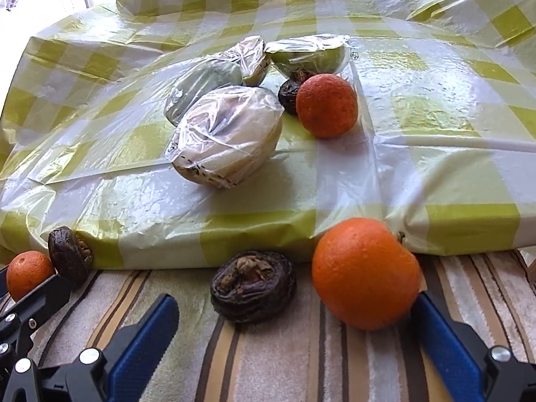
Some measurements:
- For a 0.08m opening, is the dark shrivelled fruit narrow enough? Reply YES or NO.
- YES.
- From the camera's point of view, which is nearer: the dark shrivelled fruit or the small orange?
- The dark shrivelled fruit.
